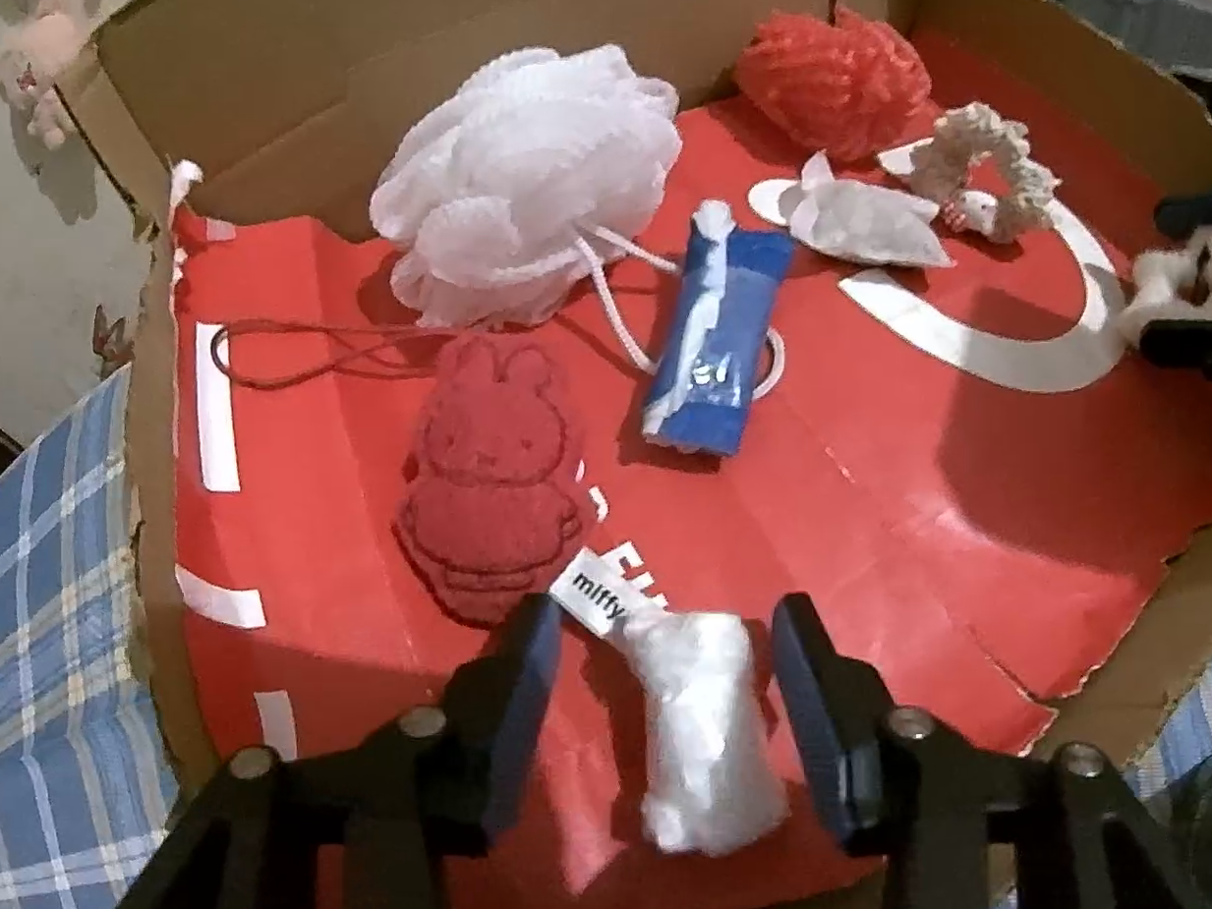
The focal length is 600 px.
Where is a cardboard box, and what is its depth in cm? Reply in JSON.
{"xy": [488, 3], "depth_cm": 15.7}
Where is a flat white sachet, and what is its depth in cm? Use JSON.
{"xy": [866, 224], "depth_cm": 18.2}
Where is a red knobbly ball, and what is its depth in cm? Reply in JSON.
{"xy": [836, 72], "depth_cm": 18.2}
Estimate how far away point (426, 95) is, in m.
0.175
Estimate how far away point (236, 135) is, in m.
0.142
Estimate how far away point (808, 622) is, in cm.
10.7
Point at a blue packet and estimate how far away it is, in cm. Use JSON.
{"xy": [719, 342], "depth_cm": 15.2}
